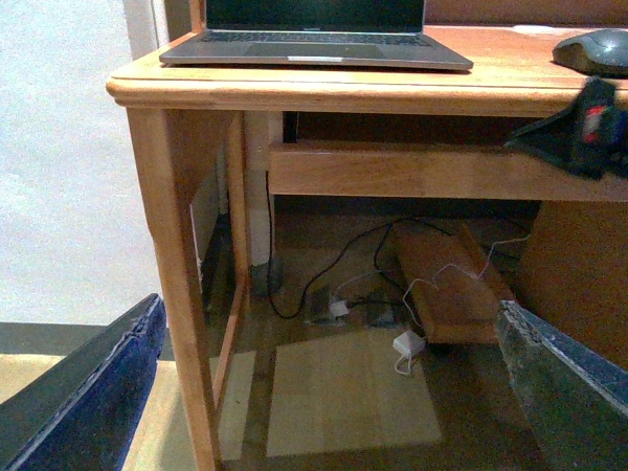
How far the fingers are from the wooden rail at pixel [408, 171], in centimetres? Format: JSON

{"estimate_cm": 30.9}

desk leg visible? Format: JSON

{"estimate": true}

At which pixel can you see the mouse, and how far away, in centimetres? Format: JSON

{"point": [596, 52], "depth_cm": 39.2}

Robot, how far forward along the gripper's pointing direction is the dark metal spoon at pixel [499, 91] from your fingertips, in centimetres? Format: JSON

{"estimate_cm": null}

